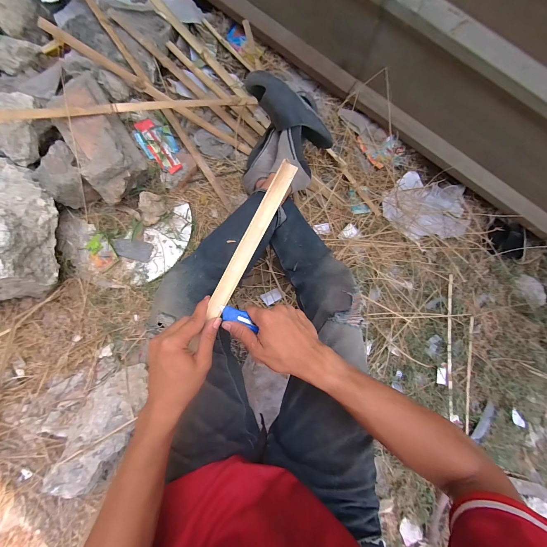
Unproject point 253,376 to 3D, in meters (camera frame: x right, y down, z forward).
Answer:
(-0.058, 0.300, 0.744)

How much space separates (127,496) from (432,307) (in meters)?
0.835

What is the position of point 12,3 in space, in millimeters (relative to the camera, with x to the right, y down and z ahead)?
(-741, -764, 727)

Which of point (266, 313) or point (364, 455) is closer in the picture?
point (266, 313)

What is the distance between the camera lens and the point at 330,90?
888mm

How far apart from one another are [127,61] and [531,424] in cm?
163.9

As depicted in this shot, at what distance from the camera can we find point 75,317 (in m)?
0.716

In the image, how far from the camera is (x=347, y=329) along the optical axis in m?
0.501

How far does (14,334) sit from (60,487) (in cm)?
39.4

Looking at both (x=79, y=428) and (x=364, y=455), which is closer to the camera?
(x=364, y=455)

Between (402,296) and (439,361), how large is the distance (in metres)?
0.216

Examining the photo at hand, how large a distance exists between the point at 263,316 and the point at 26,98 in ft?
2.776

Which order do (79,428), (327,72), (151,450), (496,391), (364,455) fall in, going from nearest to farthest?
(151,450) < (364,455) < (79,428) < (496,391) < (327,72)

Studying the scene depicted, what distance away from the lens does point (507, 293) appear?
82.5 cm

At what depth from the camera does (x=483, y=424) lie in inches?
29.49

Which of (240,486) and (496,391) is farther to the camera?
(496,391)

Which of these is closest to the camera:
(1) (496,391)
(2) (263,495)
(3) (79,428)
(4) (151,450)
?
(4) (151,450)

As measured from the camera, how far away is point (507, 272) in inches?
32.88

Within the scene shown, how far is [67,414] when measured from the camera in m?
0.663

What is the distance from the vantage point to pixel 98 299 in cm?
72.5

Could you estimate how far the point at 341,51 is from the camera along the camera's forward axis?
0.793 m

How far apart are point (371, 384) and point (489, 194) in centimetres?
84.6

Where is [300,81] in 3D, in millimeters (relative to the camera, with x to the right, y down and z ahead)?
(96, -692, 925)
